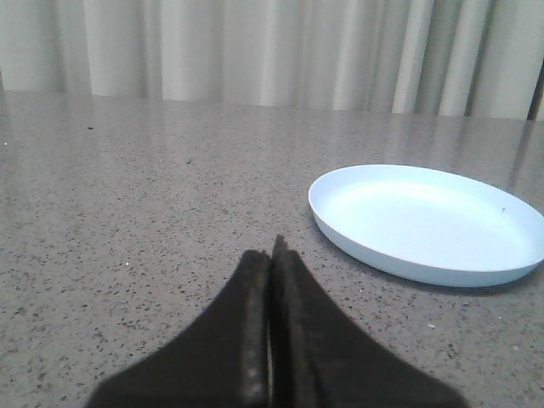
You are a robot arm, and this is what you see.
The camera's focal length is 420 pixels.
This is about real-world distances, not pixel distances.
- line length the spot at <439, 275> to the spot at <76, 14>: 71 centimetres
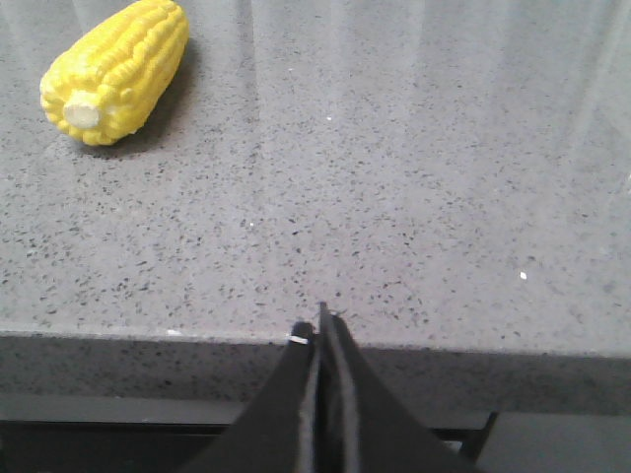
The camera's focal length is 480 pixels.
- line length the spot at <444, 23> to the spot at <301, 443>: 45 centimetres
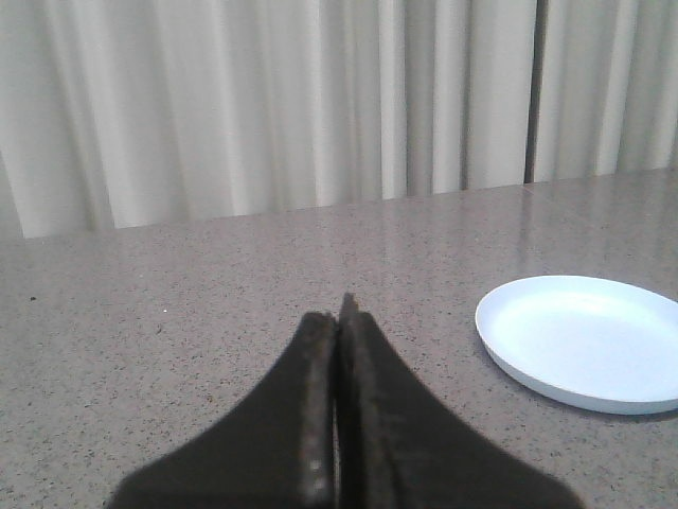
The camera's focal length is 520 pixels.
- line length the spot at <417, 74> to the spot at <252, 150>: 28 centimetres
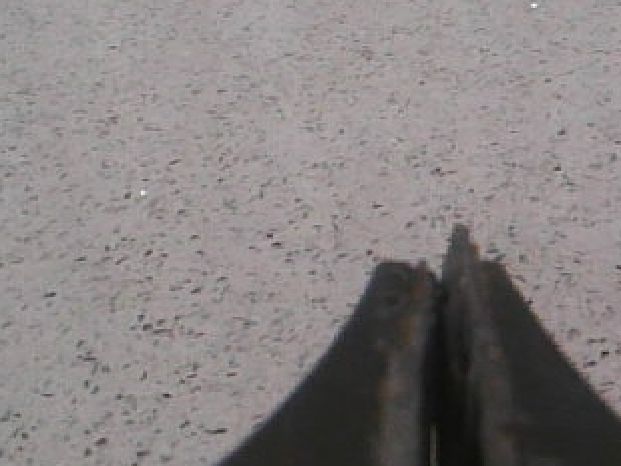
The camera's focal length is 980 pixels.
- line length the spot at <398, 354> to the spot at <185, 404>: 12 centimetres
